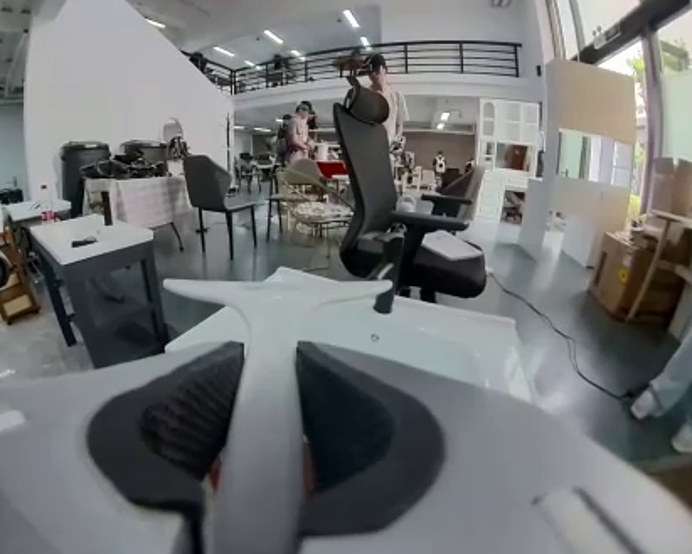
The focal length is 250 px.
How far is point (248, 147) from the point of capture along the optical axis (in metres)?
5.863

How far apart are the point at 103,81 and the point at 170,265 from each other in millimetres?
2711

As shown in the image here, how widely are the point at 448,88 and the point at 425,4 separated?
213.9 cm

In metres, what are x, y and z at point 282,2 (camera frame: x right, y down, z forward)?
(-1.112, -6.797, 3.971)

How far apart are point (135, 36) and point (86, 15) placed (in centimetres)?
91.4

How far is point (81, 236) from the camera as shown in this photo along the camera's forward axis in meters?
0.756

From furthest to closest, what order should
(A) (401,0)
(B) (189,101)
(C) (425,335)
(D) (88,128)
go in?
(A) (401,0) > (B) (189,101) > (D) (88,128) > (C) (425,335)

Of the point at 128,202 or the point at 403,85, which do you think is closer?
the point at 128,202

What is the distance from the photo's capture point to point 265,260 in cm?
196.9

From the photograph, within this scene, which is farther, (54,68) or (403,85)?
(403,85)

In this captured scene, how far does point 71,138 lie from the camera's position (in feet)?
4.718

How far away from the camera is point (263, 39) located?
5132 mm

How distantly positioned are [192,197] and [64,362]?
1.455 meters

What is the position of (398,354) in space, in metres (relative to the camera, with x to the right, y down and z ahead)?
(0.101, 0.147, 0.505)

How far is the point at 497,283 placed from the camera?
6.633 feet

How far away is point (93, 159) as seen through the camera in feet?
5.607

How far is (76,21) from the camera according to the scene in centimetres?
80.0

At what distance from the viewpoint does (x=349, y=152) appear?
34.24 inches

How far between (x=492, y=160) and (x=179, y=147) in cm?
513.0

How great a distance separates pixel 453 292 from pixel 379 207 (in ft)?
1.453

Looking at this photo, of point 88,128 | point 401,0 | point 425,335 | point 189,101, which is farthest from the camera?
point 401,0

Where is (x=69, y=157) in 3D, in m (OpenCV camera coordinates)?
(-2.872, -1.140, 1.460)

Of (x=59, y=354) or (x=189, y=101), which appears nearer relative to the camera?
(x=59, y=354)
